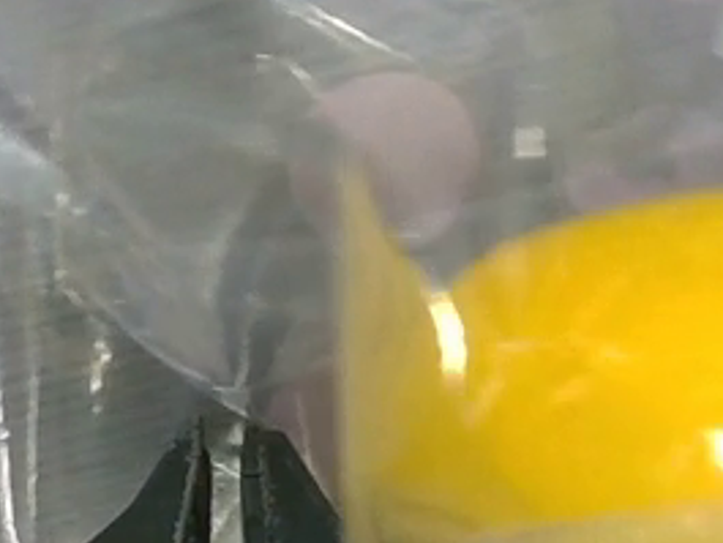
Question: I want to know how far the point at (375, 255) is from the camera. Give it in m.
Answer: 0.143

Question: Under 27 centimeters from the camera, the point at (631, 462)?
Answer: yes

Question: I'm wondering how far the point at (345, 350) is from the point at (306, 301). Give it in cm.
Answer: 1.1

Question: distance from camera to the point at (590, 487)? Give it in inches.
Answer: 4.6

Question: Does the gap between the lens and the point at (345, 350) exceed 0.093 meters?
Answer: yes

